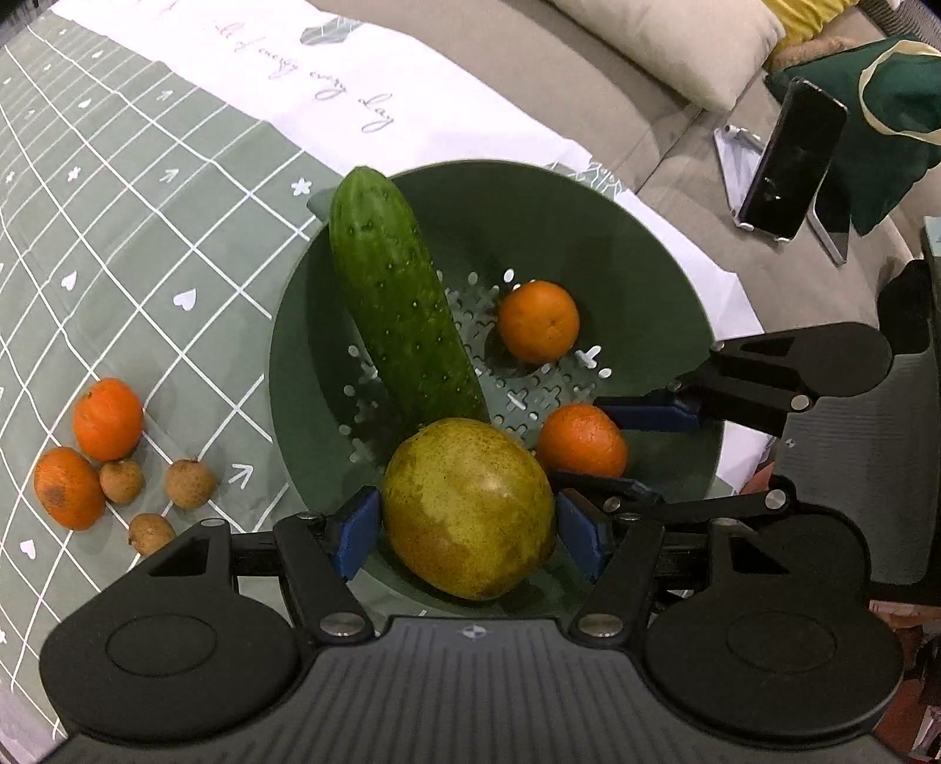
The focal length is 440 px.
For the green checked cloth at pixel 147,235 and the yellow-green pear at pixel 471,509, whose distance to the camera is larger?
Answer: the green checked cloth
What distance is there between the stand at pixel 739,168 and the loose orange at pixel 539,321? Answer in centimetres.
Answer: 32.6 cm
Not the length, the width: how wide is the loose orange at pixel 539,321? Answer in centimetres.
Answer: 4.4 cm
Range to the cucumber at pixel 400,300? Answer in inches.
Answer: 6.1 in
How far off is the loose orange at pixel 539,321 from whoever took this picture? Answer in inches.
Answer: 8.6 in
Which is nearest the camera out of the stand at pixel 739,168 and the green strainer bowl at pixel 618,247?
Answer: the green strainer bowl
